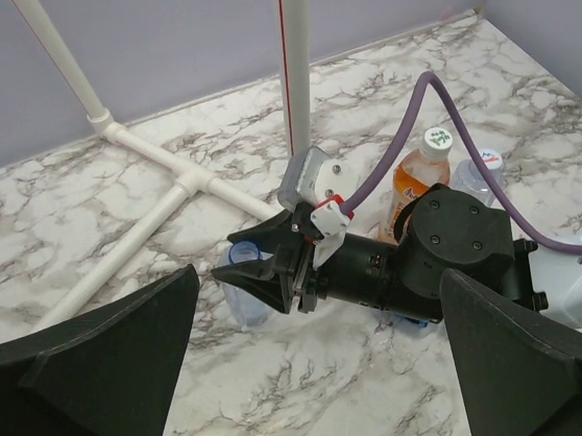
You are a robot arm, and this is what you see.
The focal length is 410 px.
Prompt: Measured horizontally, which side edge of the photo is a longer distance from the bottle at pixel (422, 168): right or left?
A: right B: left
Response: B: left

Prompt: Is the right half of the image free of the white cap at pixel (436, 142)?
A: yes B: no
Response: B: no

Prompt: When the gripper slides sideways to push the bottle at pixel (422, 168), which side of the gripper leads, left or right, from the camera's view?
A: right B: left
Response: A: right

